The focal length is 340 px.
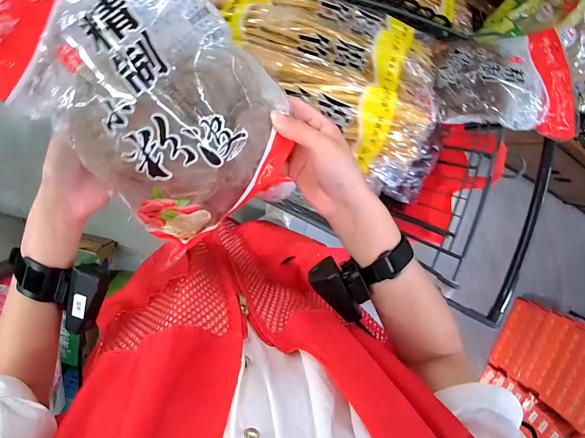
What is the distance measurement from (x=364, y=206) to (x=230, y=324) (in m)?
0.159

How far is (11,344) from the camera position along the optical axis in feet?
0.746

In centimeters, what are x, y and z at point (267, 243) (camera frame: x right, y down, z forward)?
(-3.7, 3.7, 50.2)

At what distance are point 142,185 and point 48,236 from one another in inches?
4.03

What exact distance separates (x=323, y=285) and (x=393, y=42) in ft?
1.252

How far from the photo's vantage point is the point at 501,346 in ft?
5.515

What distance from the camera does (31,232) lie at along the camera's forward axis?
0.784 feet

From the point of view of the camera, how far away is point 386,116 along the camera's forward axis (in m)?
0.452

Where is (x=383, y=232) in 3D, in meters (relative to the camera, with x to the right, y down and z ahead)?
(0.086, 0.012, 0.315)

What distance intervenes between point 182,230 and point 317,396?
0.177m

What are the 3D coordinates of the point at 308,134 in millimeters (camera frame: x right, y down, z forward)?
(14, -71, 284)

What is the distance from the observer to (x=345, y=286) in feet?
1.017

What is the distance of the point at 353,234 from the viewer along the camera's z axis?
31.8 centimetres

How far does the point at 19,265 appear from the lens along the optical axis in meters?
0.238

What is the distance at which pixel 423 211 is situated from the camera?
61.6cm

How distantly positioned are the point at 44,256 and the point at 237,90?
8.89 inches

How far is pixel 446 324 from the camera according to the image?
31.7 cm
